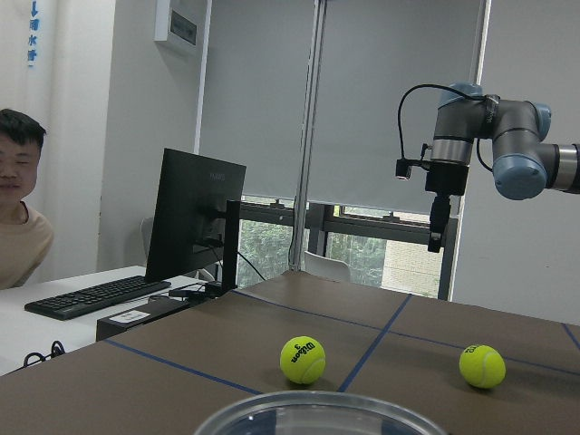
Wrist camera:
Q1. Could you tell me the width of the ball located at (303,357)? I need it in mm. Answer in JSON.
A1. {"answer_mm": 66}

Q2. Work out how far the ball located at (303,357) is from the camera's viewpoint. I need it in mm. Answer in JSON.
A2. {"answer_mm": 606}

